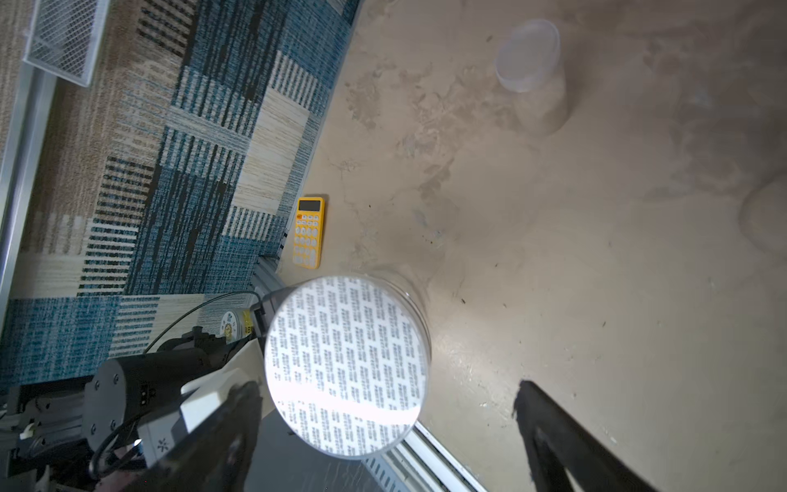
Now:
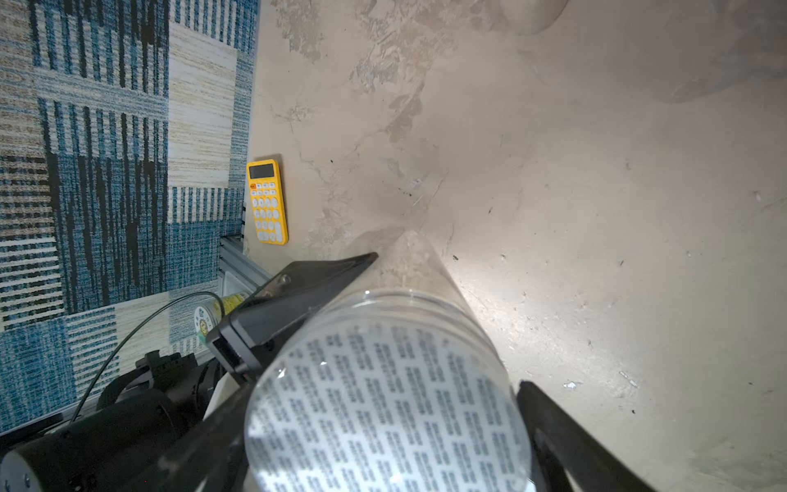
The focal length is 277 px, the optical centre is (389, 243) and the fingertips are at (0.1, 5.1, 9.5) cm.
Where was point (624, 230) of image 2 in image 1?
[606, 296]
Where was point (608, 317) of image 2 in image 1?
[592, 372]
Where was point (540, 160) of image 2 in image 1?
[540, 229]
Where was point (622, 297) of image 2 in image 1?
[603, 356]
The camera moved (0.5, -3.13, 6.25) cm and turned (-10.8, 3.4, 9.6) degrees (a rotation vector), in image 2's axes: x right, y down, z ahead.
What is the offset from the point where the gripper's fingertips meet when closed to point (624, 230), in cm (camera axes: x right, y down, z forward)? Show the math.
In image 1: (606, 296)
Lens distortion: small
Without the rotation = (606, 296) rotated by (10.8, -3.4, -9.6) degrees = (581, 209)
Parallax in x = 581 - 624 = -43 px
Pixels from centre = 581 - 389 = 192 px
Depth = (focal length * move right - pixels from centre * move ahead) / parallax = (277 * 0.5 - 192 * 6.25) / (-43) = (138.5 - 1200) / (-43) = -1061.5 / (-43) = 24.7 cm
Right of the camera ≈ 21.1 cm
Down from the camera ≈ -1.1 cm
From the fingertips = (right, down, depth) - fingertips = (21.1, -1.1, 24.7) - (0.1, 5.1, 9.5) = (21.0, -6.2, 15.2) cm
Between the fingers? no
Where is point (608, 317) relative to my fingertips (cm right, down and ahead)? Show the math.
In image 1: (592, 372)
Lens distortion: small
Without the rotation = (592, 372) rotated by (10.8, -3.4, -9.6) degrees = (570, 279)
Parallax in x = 570 - 608 = -38 px
Pixels from centre = 570 - 389 = 181 px
Depth = (focal length * move right - pixels from centre * move ahead) / parallax = (277 * 0.5 - 181 * 6.25) / (-38) = (138.5 - 1131.25) / (-38) = -992.75 / (-38) = 26.1 cm
Right of the camera ≈ 20.7 cm
Down from the camera ≈ 6.5 cm
From the fingertips = (right, down, depth) - fingertips = (20.7, 6.5, 26.1) - (0.1, 5.1, 9.5) = (20.6, 1.4, 16.6) cm
Between the fingers? no
